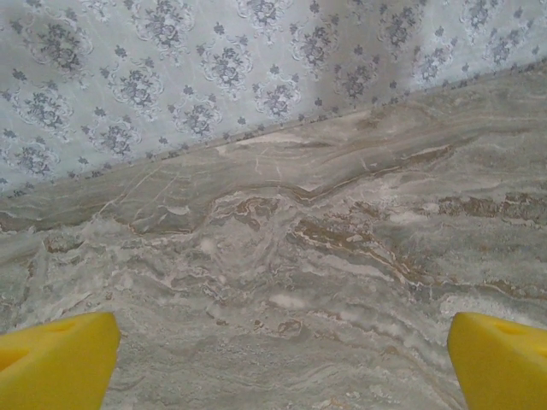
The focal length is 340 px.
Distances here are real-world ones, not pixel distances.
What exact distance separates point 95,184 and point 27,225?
0.310 ft

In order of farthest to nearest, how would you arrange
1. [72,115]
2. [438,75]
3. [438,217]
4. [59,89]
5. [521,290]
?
[438,75]
[72,115]
[59,89]
[438,217]
[521,290]

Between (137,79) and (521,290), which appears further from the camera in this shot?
(137,79)

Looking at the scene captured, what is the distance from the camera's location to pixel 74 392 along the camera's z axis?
7.6 centimetres

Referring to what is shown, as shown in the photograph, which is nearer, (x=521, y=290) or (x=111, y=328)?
(x=111, y=328)

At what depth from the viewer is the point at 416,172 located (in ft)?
1.312

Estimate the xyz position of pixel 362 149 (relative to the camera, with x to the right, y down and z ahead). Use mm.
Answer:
(111, -73, 438)

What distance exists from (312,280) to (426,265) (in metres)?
0.111

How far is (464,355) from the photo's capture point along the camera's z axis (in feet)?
0.282

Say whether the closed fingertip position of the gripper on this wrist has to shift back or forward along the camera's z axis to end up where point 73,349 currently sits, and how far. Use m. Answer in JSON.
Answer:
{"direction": "back", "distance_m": 0.017}

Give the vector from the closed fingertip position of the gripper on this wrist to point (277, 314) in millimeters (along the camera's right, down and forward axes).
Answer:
(-2, 66, 216)

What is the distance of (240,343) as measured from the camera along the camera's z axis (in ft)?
0.971

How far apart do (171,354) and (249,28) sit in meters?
0.365

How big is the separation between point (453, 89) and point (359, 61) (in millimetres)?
159

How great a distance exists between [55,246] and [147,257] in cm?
12.5

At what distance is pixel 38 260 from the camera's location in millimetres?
386

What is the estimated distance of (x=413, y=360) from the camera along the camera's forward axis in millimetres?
270

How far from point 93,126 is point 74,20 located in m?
0.130

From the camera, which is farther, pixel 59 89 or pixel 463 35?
pixel 463 35

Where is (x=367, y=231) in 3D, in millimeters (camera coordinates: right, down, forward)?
(95, 27, 356)

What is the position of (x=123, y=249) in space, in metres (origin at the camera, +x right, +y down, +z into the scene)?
(-0.176, 0.051, 0.380)

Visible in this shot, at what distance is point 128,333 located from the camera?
0.315 m

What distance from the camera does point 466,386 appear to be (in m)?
0.086

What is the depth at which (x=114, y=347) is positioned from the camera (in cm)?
9.3

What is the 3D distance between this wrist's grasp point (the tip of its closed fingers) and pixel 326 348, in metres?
0.214

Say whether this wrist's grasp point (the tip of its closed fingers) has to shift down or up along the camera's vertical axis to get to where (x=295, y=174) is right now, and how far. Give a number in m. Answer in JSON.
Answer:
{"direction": "up", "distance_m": 0.074}

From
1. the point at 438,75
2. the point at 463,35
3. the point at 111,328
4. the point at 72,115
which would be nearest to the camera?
the point at 111,328
